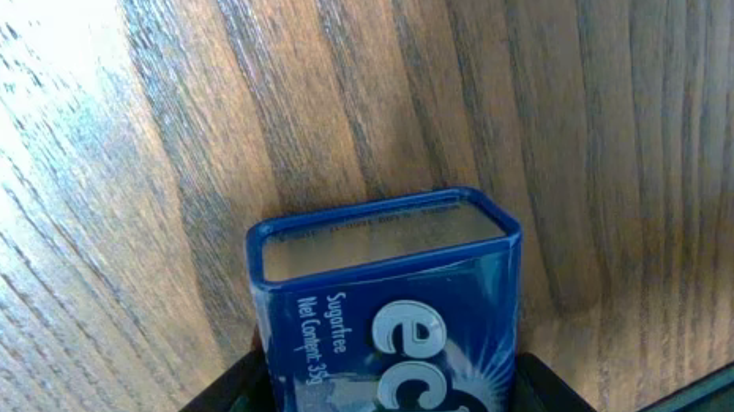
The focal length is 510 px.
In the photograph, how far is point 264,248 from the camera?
0.080 meters

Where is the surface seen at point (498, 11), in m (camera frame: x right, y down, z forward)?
(0.021, -0.031, 0.080)

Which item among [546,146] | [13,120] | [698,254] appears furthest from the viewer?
[698,254]

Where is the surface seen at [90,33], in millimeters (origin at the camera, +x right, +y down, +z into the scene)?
(-36, -23, 68)

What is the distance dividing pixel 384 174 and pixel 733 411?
4.39 inches

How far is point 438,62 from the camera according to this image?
81 millimetres

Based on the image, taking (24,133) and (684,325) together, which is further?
(684,325)

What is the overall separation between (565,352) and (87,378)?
0.097m

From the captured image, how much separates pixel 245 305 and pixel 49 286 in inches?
1.19

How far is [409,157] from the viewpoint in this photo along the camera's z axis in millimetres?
86

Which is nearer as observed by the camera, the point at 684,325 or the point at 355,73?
the point at 355,73

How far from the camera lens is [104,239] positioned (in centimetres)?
8.0

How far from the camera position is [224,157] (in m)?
0.079

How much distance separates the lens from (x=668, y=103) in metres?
0.095

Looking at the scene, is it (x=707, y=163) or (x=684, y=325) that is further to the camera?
(x=684, y=325)

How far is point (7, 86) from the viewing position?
0.068 m

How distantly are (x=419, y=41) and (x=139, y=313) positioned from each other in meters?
0.064

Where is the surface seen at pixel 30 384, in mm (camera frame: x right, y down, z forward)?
(-57, 30, 88)

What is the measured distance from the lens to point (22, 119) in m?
0.071

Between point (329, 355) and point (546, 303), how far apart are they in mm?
55

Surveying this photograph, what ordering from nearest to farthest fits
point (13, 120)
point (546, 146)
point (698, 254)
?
point (13, 120) → point (546, 146) → point (698, 254)

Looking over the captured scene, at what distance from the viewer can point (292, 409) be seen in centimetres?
7.7

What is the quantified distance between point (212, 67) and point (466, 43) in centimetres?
3.9
